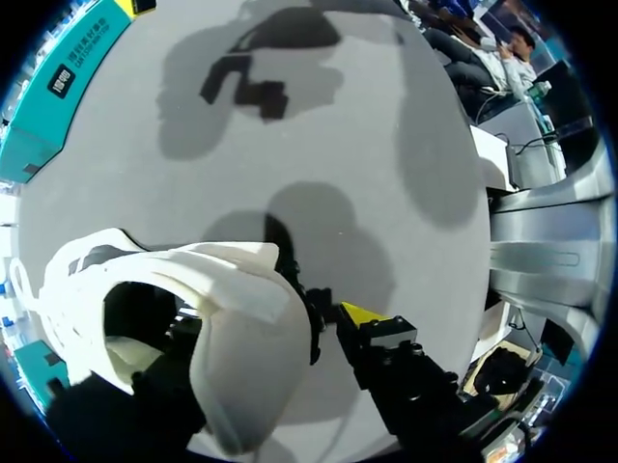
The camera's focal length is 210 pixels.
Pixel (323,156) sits 159 mm from the camera.
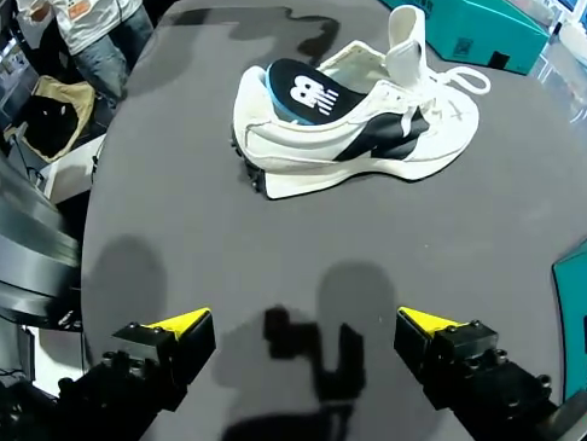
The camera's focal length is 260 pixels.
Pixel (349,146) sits 207 mm from the camera.
